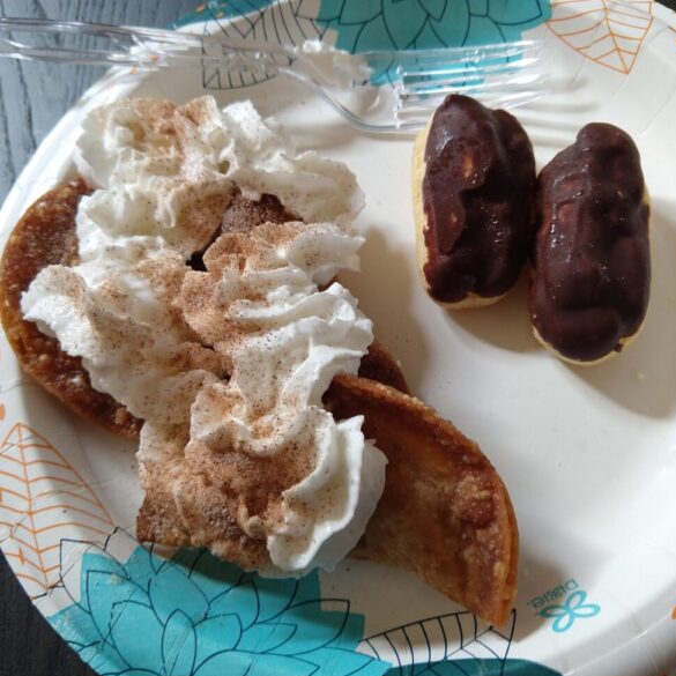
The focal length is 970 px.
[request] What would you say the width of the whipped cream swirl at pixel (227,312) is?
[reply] Width-wise, the whipped cream swirl at pixel (227,312) comes in at 8.2 cm.
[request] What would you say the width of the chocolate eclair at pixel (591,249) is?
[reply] Width-wise, the chocolate eclair at pixel (591,249) comes in at 3.1 cm.
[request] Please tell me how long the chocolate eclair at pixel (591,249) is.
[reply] Physically, the chocolate eclair at pixel (591,249) is about 6.6 cm in length.
